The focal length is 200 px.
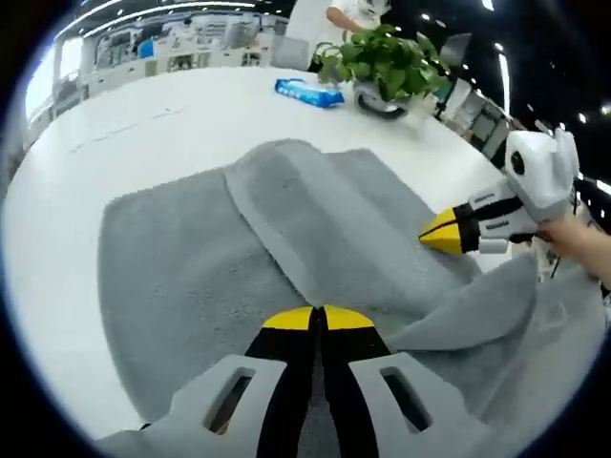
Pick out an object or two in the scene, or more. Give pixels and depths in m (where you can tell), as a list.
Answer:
- grey towel (191, 277): 0.116 m
- white tabletop (143, 124)
- blue packet (307, 92): 0.411 m
- potted plant (382, 62): 0.364 m

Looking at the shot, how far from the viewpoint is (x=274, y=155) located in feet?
0.58

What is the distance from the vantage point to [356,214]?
172mm

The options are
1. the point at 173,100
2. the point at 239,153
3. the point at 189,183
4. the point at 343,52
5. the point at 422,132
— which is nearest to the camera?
the point at 189,183

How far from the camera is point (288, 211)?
0.535 ft

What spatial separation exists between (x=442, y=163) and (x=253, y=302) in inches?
20.28

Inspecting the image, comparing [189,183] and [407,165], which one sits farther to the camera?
[407,165]

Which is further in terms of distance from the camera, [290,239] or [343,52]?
[343,52]

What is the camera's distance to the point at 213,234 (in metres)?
0.14

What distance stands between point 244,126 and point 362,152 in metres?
0.19

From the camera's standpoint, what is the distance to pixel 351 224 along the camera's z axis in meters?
0.17

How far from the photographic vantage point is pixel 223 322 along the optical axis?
105 millimetres

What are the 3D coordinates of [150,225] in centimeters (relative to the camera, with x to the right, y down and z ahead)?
(-13.6, 0.2, 12.9)

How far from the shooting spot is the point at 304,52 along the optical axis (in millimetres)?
1483

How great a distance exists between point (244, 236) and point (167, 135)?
23.0 centimetres

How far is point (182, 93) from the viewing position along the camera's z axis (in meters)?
0.35

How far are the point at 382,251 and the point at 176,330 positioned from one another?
163mm

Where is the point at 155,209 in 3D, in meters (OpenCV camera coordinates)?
(-0.140, -0.012, 0.139)
